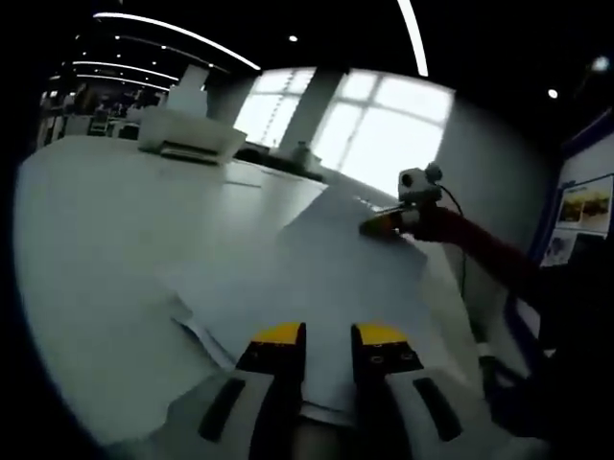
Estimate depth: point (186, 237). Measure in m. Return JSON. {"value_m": 0.167}
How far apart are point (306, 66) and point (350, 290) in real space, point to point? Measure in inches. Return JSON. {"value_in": 163.6}
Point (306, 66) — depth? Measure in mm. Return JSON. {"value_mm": 2888}
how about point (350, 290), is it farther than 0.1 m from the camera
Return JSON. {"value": true}
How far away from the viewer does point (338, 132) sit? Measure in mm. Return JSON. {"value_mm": 2696}
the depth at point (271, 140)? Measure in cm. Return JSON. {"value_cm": 326.9}
